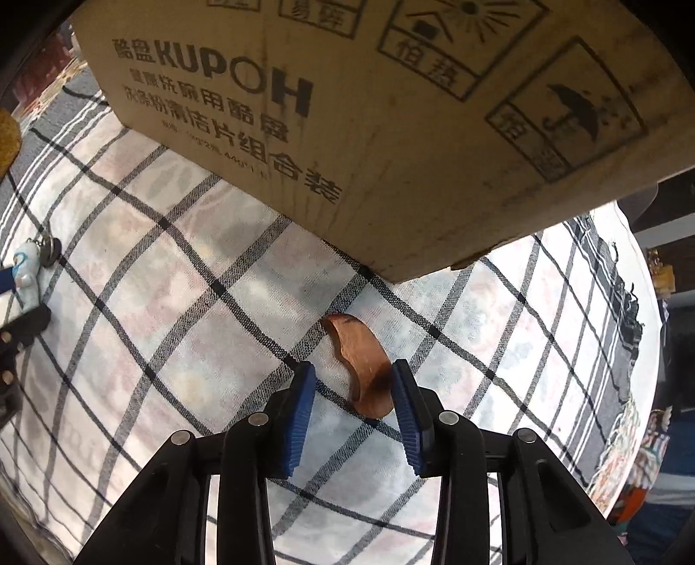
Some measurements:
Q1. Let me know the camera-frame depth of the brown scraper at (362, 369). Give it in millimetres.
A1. Approximately 121 millimeters.

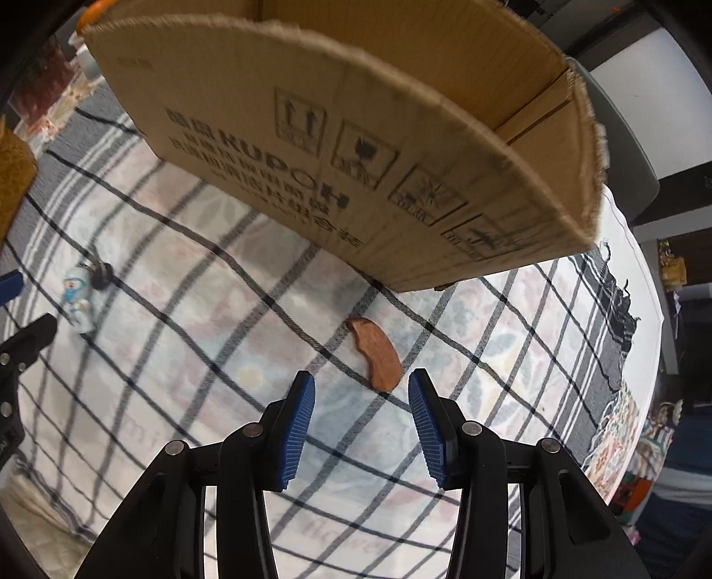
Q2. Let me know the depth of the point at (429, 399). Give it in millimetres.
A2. Approximately 94 millimeters.

